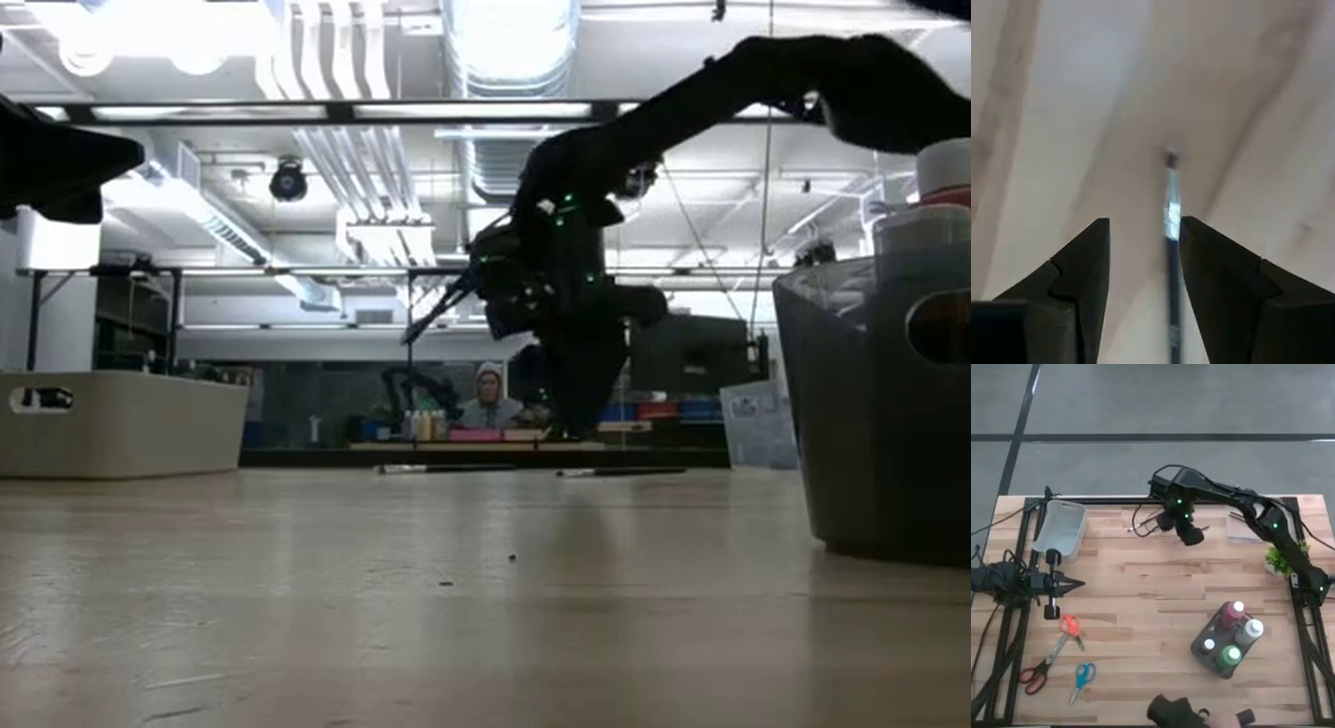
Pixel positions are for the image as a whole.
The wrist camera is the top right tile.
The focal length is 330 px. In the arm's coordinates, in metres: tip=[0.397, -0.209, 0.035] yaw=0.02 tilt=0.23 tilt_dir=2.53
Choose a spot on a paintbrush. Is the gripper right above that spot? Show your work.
Paintbrush: at (1171, 227)
Spot straight below the gripper: (1162, 203)
Offset right in the image ≈ 0.005 m
Offset up in the image ≈ -0.012 m
Image right, in the arm's axes = (cos(yaw), sin(yaw)) = (cos(0.02), sin(0.02)) = (1.000, 0.020)
Image up, in the arm's axes = (-sin(yaw), cos(yaw)) = (-0.020, 1.000)
Move = offset right · image right + offset up · image up = 0.005 · (1.000, 0.020) + (-0.012) · (-0.020, 1.000) = (0.005, -0.012) m
New position = tip + move = (0.397, -0.209) + (0.005, -0.012) = (0.402, -0.221) m
Distance to move = √(0.005² + (-0.012)²) = 0.013 m
Lined up (within 0.02 m)? 0.013 < 0.02, so yes
